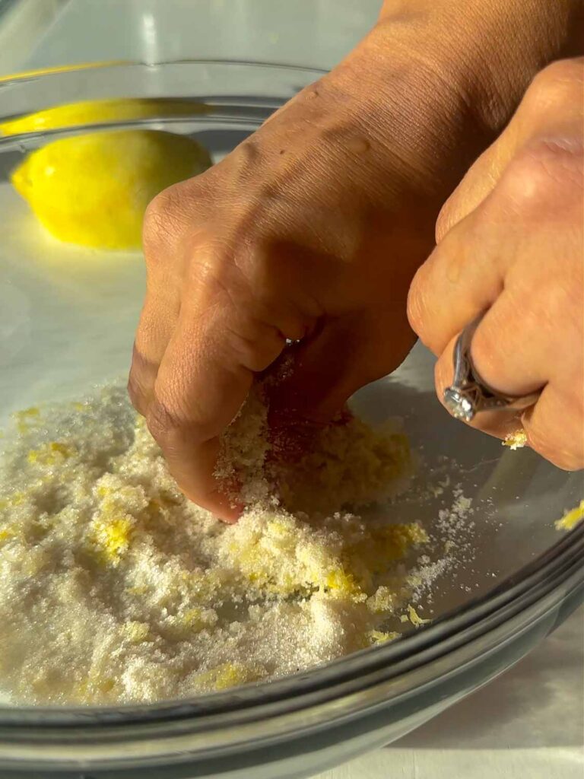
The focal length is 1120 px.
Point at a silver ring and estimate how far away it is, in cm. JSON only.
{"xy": [474, 386], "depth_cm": 28.9}
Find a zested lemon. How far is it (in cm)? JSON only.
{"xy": [104, 183], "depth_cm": 46.3}
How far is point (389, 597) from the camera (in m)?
0.354
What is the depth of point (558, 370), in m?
0.271
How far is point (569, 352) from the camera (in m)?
0.264
